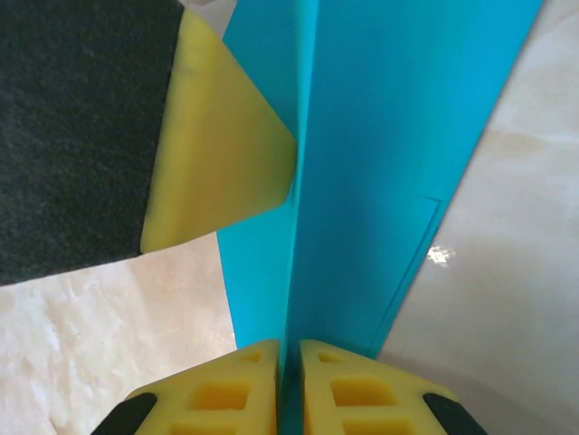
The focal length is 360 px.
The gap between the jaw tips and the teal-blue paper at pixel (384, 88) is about 75 millimeters.
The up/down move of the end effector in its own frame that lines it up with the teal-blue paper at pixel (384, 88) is 63 millimeters up.
